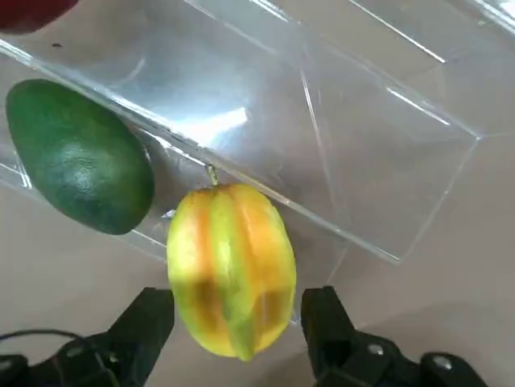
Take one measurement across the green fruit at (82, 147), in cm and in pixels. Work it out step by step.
True span ≈ 5.5 cm
Endpoints: (39, 191), (116, 115)
Span in pixels = √((116 - 39)² + (191 - 115)²) = 108 px
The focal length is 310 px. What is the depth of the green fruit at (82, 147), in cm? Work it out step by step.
Depth = focal length · true span / span in pixels = 310 · 5.5 / 108 = 15.8 cm
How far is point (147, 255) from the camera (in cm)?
24.5
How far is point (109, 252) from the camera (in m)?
0.243
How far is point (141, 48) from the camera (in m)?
0.223
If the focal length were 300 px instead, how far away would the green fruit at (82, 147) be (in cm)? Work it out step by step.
Depth = focal length · true span / span in pixels = 300 · 5.5 / 108 = 15.3 cm
